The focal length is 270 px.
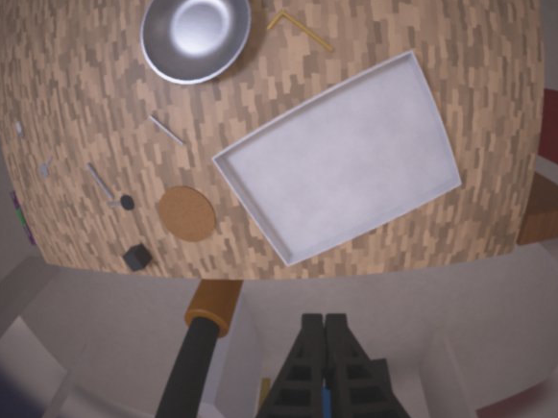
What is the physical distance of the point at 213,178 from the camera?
0.35 metres

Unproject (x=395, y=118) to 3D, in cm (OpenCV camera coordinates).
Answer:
(13.8, -10.7, 29.0)

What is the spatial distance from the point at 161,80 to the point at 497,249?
0.59m

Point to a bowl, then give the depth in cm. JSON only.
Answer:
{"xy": [195, 26], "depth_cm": 26.2}

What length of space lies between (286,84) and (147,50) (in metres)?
0.18

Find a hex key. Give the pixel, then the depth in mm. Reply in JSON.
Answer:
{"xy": [301, 27], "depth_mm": 253}

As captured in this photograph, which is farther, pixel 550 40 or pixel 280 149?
pixel 550 40

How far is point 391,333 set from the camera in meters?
1.75

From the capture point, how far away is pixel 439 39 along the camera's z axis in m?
0.24

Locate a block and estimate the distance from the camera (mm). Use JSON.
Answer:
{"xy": [137, 258], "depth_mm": 400}

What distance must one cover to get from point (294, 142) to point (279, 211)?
0.10 m

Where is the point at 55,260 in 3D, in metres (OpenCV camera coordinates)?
(-0.546, 0.132, 0.497)

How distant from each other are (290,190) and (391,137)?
14.4 centimetres

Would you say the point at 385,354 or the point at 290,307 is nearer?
the point at 290,307

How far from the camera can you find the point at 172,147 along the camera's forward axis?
0.34 meters

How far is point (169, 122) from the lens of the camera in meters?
0.33

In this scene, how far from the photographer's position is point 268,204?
360 mm

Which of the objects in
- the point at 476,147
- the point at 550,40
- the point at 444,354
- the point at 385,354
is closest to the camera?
the point at 476,147

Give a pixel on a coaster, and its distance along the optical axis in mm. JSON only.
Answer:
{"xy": [187, 213], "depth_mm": 380}

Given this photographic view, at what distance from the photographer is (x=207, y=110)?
313 millimetres

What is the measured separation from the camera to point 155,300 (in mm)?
1833

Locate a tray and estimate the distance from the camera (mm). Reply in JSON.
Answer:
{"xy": [343, 160], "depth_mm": 322}
